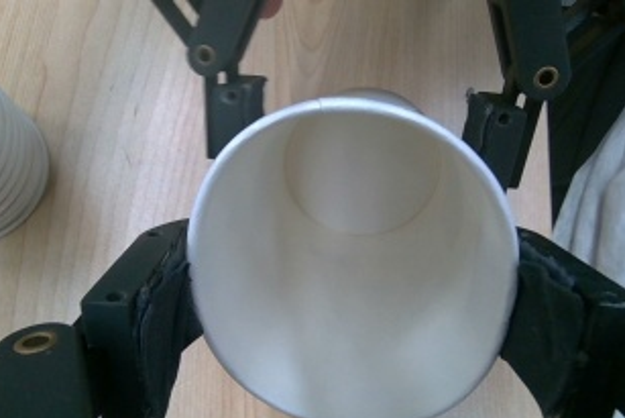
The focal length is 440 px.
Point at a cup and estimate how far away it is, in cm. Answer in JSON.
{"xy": [353, 245], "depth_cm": 16.1}
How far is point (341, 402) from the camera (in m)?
0.097
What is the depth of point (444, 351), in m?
0.098
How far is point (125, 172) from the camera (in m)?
0.206
